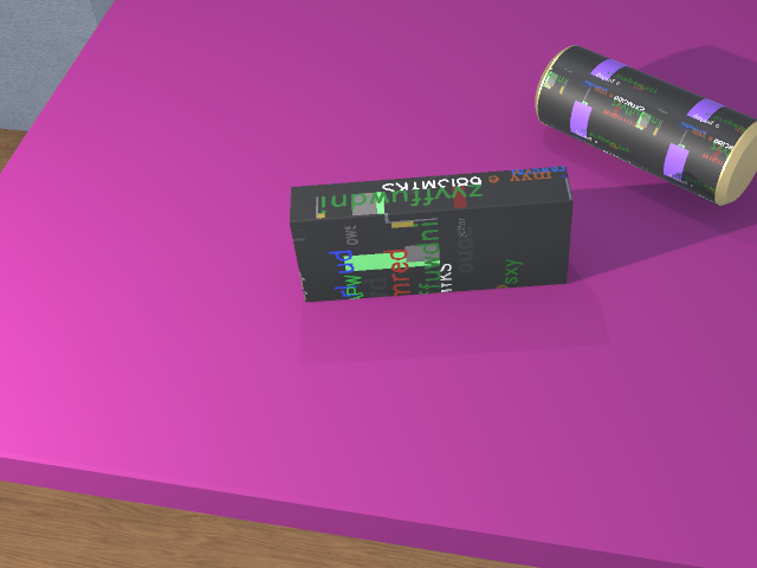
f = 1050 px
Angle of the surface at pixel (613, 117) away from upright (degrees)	31
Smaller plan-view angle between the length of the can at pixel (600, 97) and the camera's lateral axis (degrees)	42
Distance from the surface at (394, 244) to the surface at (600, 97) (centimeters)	16.6
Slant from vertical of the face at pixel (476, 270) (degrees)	0
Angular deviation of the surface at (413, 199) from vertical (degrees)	90
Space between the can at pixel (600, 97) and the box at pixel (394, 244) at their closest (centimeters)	7.1
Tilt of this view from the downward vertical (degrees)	42
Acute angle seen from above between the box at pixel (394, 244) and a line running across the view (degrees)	2
